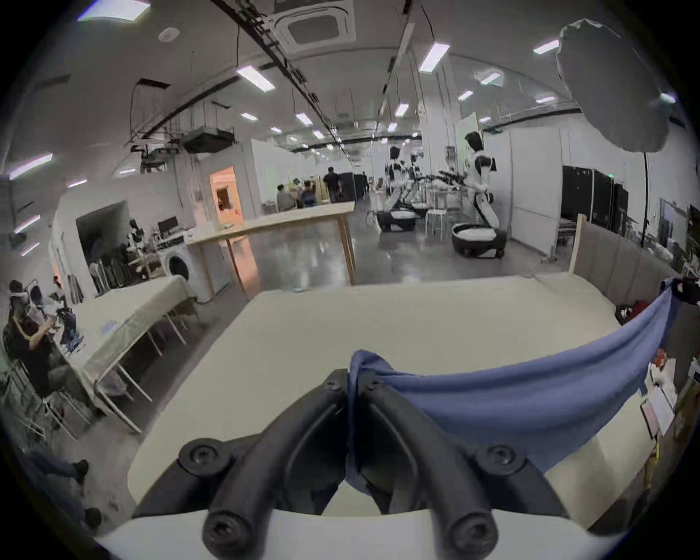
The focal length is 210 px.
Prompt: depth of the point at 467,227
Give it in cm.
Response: About 239.1 centimetres

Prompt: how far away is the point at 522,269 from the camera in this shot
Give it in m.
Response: About 1.900 metres

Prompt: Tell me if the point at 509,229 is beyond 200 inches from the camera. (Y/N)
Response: N

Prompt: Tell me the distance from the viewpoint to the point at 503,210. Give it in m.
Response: About 2.740 metres

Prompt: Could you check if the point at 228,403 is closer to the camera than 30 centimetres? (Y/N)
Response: N

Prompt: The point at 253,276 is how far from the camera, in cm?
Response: About 270.2 centimetres

